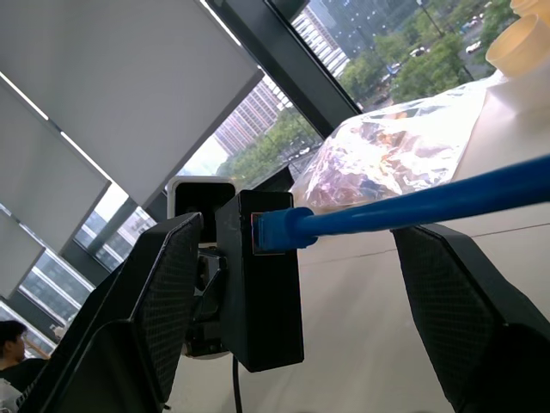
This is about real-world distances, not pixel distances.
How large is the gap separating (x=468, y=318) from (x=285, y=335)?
68 mm

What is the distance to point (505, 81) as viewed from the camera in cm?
36.6

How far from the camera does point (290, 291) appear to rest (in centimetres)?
12.2

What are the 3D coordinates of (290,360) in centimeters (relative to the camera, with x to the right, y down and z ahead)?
(0.7, 5.5, 12.0)

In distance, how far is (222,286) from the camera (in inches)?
5.41

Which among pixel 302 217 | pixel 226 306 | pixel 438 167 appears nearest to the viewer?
pixel 302 217

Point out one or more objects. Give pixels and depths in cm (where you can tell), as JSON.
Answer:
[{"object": "plug", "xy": [275, 231], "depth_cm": 9.6}, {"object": "cable", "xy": [412, 203]}]

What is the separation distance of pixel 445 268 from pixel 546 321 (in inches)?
0.75

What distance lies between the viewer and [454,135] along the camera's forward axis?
39.9 cm

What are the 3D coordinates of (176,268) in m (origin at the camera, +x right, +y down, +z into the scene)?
(-0.022, 0.014, 0.079)

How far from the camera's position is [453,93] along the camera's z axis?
0.459m

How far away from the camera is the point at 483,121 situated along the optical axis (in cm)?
38.1

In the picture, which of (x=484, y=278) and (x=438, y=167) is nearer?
(x=484, y=278)

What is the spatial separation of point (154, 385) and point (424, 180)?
38.1cm

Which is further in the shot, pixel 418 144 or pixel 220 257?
pixel 418 144

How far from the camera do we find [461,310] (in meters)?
0.068

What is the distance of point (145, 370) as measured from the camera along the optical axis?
6.3cm

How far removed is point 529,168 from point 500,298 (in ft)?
0.092
